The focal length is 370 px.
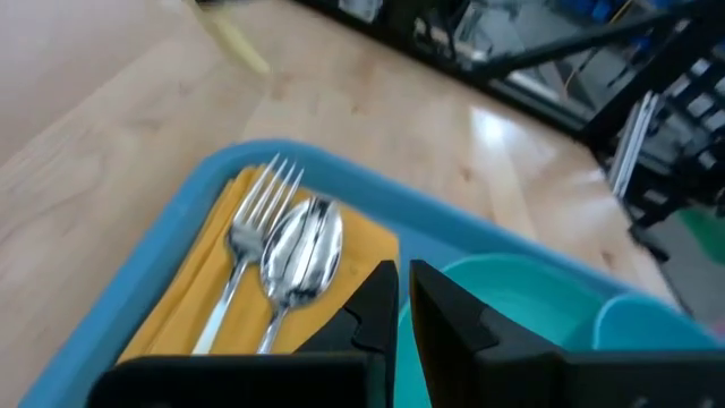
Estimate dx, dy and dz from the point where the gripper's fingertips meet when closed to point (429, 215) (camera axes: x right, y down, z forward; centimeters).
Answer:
(3.8, -1.3, 16.5)

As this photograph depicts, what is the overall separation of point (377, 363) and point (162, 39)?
34.9 centimetres

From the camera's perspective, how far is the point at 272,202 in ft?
0.710

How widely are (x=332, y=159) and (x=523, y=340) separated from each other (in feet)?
0.697

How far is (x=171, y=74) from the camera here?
0.921ft

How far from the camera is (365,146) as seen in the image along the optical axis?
0.324 meters

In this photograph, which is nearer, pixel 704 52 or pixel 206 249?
pixel 206 249

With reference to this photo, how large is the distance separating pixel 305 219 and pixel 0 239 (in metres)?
0.137

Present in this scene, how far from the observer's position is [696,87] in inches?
131.70

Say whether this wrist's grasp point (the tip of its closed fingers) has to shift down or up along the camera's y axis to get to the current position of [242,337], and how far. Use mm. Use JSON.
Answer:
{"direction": "down", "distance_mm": 41}

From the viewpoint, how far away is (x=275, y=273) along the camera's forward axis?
7.47 inches

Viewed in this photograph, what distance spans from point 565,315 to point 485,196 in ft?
0.429

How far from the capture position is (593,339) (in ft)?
0.508

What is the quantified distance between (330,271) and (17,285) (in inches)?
5.37

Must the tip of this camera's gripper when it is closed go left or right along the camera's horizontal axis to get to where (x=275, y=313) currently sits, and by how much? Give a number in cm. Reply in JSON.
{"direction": "left", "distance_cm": 5.5}

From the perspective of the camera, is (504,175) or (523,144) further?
(523,144)

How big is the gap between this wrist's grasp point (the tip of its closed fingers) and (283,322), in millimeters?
97

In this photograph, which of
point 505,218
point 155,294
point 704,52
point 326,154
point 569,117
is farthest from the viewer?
point 569,117

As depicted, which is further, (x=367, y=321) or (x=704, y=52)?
(x=704, y=52)

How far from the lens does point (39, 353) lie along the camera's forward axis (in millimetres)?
144

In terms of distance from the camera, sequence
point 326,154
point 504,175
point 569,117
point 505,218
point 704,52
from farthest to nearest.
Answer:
point 569,117, point 704,52, point 504,175, point 505,218, point 326,154

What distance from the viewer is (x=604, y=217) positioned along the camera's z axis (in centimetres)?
43.3

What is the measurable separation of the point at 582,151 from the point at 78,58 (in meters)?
0.602

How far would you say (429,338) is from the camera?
0.082 m

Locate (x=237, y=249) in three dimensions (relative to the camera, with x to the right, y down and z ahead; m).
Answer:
(-0.068, 0.022, 0.193)

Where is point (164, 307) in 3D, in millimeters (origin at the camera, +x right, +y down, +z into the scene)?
(-89, 44, 161)

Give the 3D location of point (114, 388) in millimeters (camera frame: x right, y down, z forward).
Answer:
(-25, 18, 36)
